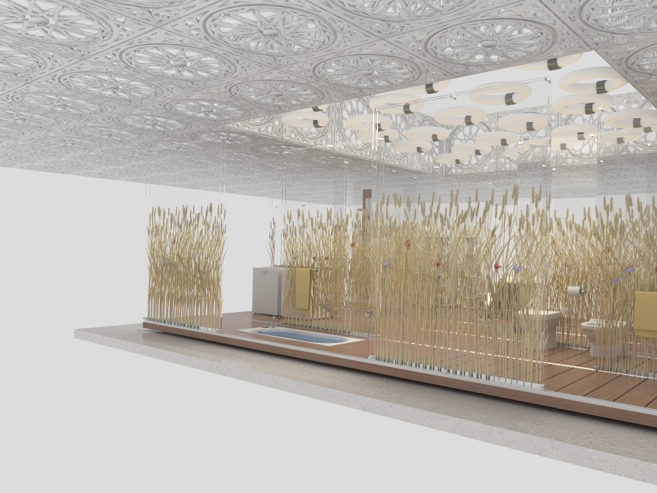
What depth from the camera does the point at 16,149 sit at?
10080 millimetres

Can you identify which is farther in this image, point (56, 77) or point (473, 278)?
point (56, 77)

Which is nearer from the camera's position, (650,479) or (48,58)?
(650,479)

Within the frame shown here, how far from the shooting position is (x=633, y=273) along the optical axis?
540cm

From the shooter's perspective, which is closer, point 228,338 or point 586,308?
point 586,308

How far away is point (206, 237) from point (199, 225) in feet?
0.80

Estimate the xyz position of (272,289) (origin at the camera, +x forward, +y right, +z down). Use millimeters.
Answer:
(9629, -950, 733)

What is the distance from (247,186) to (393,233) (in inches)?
395

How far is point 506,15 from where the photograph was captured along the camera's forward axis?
3976 millimetres

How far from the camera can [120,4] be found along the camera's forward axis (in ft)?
13.0

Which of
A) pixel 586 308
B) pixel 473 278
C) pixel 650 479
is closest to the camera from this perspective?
pixel 650 479

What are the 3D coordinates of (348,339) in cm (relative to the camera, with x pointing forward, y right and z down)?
(717, 25, 118)

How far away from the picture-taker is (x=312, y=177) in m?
8.14

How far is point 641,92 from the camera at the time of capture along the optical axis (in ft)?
18.8

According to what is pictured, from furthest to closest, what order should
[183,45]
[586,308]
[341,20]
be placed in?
1. [586,308]
2. [183,45]
3. [341,20]

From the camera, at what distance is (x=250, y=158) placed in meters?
10.5

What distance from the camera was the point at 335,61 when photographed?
5046mm

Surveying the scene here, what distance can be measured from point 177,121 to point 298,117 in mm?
1680

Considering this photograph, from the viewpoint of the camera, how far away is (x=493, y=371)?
16.3ft

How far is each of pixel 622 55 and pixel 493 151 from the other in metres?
1.27

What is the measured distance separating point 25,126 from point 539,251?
23.6ft

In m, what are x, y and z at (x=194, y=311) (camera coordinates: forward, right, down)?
(7.84, -1.85, 0.89)

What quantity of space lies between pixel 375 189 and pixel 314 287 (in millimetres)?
2593
